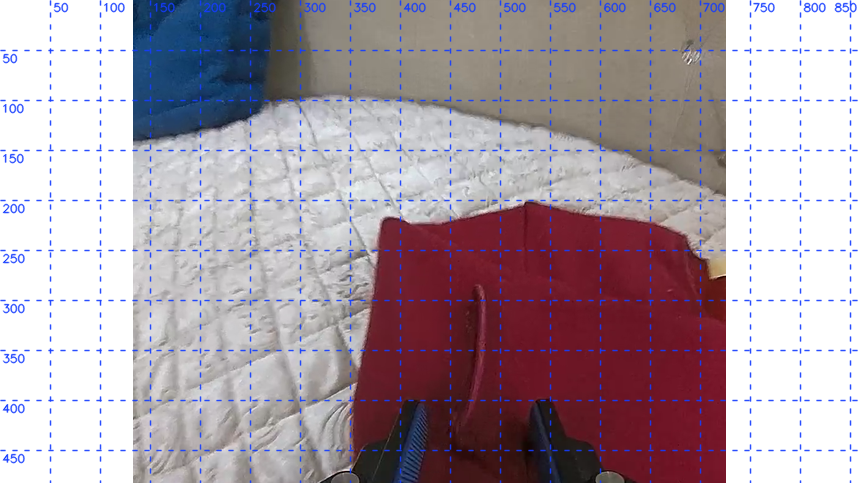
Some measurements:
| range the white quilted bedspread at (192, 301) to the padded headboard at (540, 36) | 0.357 meters |
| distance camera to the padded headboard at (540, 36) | 0.318 meters |
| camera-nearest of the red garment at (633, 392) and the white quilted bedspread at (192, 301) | the red garment |
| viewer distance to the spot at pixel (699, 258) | 0.217 meters |
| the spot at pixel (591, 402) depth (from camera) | 0.121 meters |
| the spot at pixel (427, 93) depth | 0.399 meters |
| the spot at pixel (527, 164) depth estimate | 0.292 meters |
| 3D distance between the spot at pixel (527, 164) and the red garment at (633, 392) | 0.207 meters |
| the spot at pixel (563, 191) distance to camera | 0.265 meters |
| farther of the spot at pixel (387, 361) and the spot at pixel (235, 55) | the spot at pixel (235, 55) |
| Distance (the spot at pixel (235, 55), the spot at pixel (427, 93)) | 0.218 meters |
